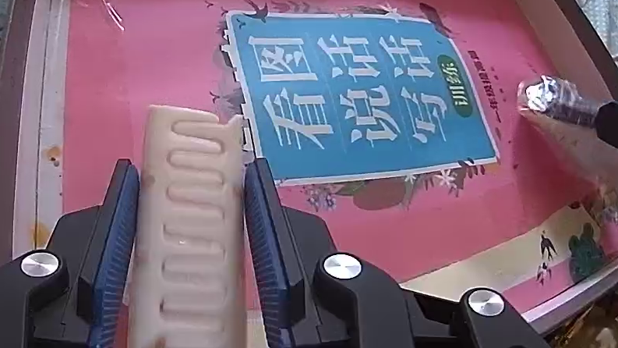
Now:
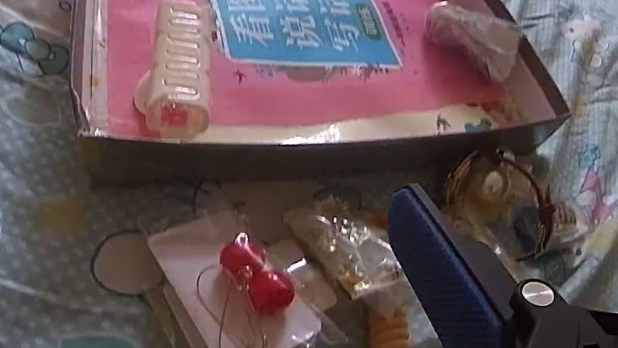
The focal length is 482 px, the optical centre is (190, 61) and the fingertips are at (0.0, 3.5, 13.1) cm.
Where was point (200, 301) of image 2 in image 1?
out of view
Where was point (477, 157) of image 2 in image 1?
[592, 310]
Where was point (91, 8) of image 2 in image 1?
[37, 85]
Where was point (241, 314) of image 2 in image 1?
out of view
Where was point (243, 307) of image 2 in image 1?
out of view
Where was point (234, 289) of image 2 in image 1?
out of view
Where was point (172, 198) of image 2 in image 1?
out of view
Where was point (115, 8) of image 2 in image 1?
[77, 84]
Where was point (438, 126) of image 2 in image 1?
[543, 253]
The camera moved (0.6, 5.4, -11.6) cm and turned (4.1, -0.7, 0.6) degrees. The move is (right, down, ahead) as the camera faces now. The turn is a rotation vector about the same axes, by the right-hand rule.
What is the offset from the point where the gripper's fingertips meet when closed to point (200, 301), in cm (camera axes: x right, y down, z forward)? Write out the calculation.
Same point in image 1: out of view, so can't triangulate
Depth ≈ 16.2 cm
Right of the camera ≈ 0.4 cm
Down from the camera ≈ 8.8 cm
Offset = (right, down, depth) - fingertips = (0.4, 8.8, 16.2) - (0.0, 3.5, 13.1) = (0.4, 5.3, 3.1) cm
Would the fingertips close on that exact spot? no
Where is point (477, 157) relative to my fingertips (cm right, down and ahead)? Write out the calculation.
Same point in image 1: (592, 310)
Lens distortion: too large to triangulate
Depth ≈ 22.7 cm
Right of the camera ≈ 15.8 cm
Down from the camera ≈ 5.3 cm
Offset = (right, down, depth) - fingertips = (15.8, 5.3, 22.7) - (0.0, 3.5, 13.1) = (15.8, 1.8, 9.6) cm
Would the fingertips close on that exact spot? no
